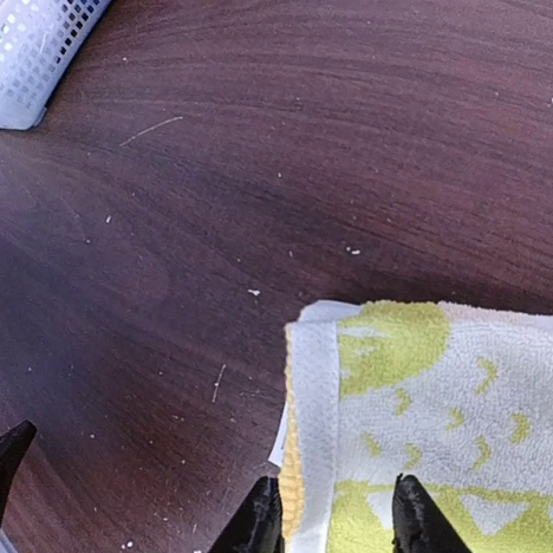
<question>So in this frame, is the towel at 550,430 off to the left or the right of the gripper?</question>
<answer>Right</answer>
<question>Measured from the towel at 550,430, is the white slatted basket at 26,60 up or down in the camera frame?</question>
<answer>Up</answer>
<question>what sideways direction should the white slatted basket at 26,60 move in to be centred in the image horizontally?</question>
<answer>Right</answer>
